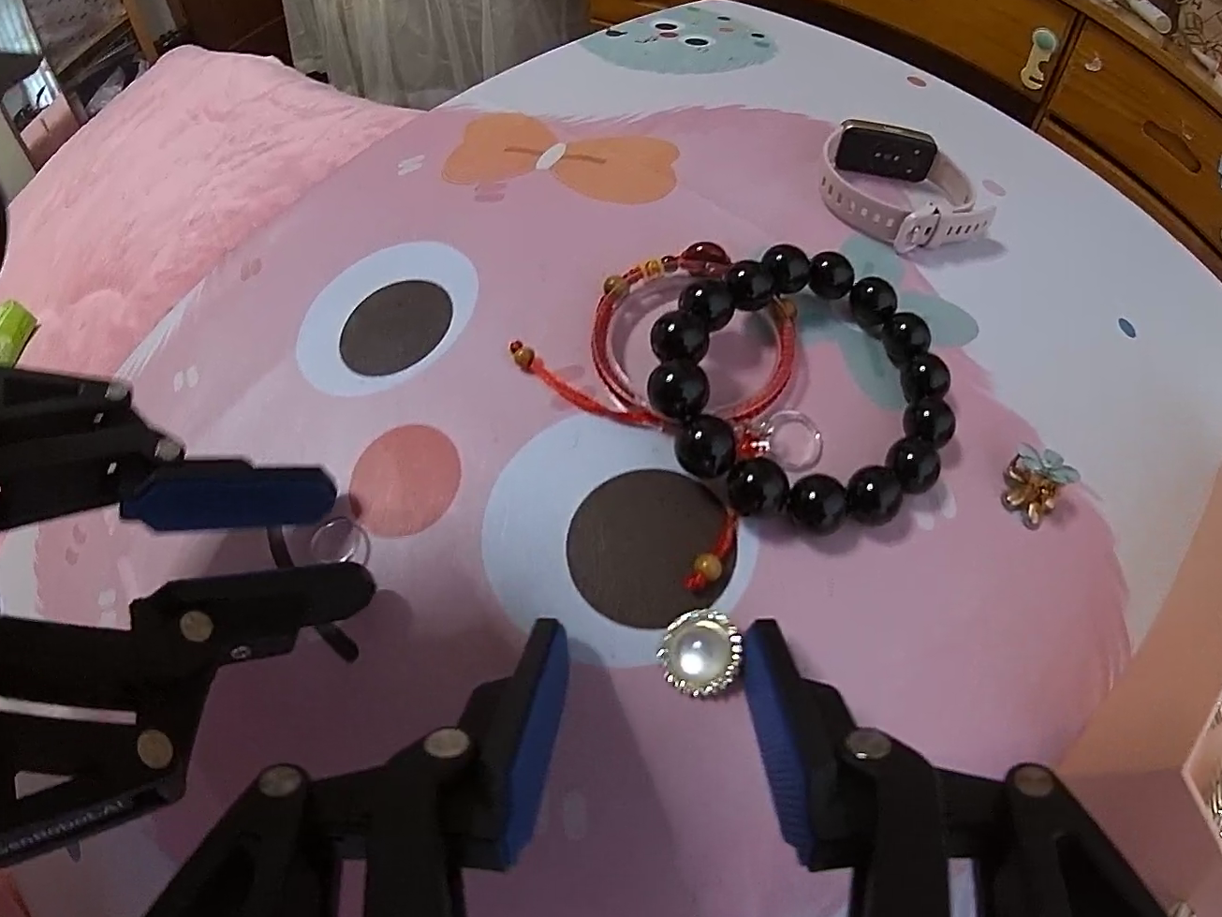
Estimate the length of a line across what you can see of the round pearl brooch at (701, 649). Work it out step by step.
Physical span ≈ 2.1 cm
Opposite edges: (690, 697), (711, 610)
Apparent span = sqrt((711 - 690)^2 + (697 - 610)^2) = 89 px
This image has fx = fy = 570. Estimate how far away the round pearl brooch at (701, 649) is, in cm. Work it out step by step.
Distance from the camera = focal length * physical span / apparent span = 570 * 2.1 / 89 = 13.4 cm
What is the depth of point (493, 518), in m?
0.142
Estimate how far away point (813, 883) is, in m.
0.105
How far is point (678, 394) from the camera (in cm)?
13.5
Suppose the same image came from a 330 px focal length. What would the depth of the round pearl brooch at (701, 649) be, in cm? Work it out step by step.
Distance from the camera = focal length * physical span / apparent span = 330 * 2.1 / 89 = 7.8 cm
